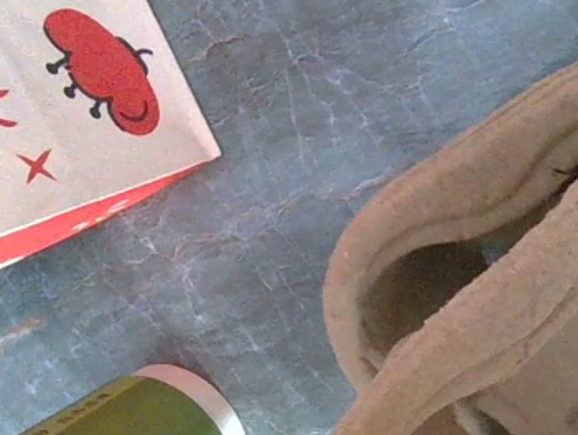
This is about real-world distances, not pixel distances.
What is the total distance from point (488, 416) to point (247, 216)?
0.363 feet

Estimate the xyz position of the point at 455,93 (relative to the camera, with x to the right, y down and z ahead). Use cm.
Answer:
(4.5, -3.3, 17.2)

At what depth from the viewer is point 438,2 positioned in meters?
0.17

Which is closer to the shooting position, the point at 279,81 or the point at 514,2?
the point at 514,2

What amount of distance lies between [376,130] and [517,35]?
46mm

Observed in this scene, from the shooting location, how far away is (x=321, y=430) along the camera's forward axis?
22.8cm

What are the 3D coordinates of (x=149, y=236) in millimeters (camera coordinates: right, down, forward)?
(-50, 7, 238)

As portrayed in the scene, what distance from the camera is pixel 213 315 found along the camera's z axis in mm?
236

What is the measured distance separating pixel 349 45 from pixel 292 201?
0.168 feet

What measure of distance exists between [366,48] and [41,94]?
8.5 centimetres

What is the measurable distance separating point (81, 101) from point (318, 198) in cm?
7.2

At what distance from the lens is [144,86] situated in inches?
7.78

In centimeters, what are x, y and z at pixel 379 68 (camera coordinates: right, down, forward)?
(2.5, -4.1, 18.0)

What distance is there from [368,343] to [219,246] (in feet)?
0.33

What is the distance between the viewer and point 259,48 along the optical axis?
0.20 metres

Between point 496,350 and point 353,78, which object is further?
point 353,78

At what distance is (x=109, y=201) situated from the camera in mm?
180

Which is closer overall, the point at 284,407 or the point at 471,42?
the point at 471,42

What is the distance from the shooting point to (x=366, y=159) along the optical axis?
19.0 cm

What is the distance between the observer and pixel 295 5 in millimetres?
187

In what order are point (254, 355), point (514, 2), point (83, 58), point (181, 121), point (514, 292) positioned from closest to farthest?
point (514, 292)
point (514, 2)
point (83, 58)
point (181, 121)
point (254, 355)

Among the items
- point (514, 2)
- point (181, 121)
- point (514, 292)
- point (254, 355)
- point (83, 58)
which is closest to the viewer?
point (514, 292)

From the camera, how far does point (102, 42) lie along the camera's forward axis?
0.19 meters
